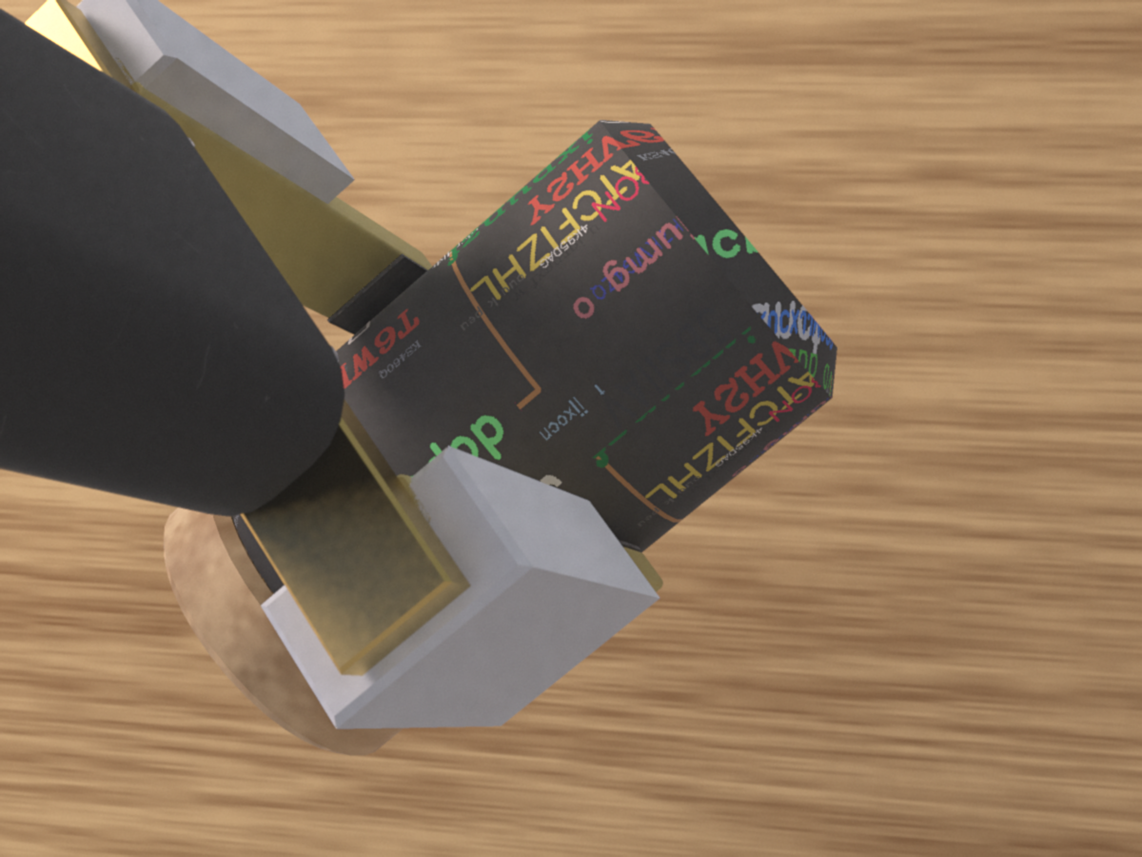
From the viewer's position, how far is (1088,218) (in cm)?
57.5

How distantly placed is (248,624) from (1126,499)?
1.431 feet

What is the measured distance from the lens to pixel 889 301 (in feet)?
1.95

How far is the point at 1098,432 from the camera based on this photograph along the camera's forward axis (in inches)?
23.26

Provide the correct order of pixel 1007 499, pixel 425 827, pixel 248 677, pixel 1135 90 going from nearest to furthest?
pixel 248 677, pixel 1135 90, pixel 1007 499, pixel 425 827

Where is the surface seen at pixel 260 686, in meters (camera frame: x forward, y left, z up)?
(0.251, 0.051, -0.042)

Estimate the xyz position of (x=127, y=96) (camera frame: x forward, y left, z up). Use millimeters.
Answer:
(172, 50, 37)

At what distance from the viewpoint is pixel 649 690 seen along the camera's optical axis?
64.5cm

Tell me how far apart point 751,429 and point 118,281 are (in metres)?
0.13

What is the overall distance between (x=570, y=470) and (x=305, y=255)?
5.5 centimetres

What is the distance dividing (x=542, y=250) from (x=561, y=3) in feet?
1.24

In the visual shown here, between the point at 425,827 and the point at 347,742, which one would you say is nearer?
the point at 347,742

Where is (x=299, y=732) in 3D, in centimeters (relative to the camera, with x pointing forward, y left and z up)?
(25.5, 4.5, -5.0)

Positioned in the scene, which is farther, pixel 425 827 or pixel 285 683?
pixel 425 827

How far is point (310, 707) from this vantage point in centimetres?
25.3

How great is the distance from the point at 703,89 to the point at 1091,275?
6.38 inches

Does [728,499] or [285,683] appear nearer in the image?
[285,683]

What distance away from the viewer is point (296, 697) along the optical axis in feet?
0.83

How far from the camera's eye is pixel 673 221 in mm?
233

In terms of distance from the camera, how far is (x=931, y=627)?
0.62 metres

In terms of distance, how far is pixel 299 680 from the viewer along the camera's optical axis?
0.25m

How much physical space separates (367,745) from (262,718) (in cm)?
43.2

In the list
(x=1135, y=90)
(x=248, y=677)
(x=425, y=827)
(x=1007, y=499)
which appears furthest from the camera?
(x=425, y=827)
